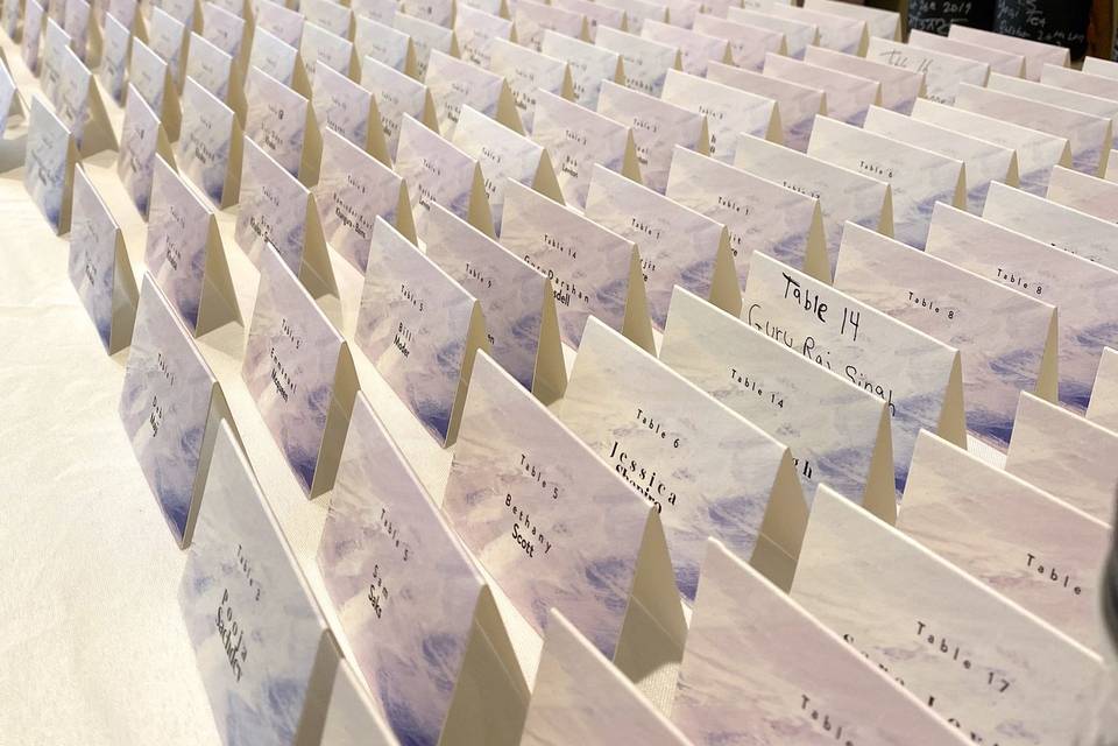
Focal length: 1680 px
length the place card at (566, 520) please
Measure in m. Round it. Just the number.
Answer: 0.09
